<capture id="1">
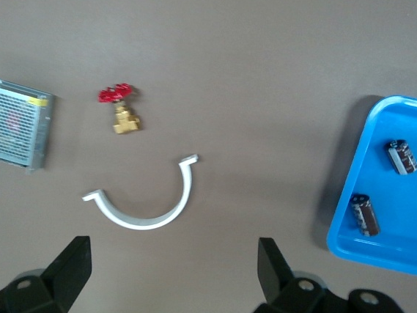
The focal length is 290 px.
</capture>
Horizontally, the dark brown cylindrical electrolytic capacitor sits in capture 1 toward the right.
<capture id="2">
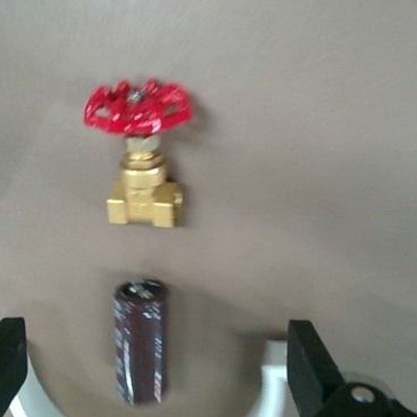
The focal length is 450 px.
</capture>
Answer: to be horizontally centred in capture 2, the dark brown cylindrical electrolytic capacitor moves right.
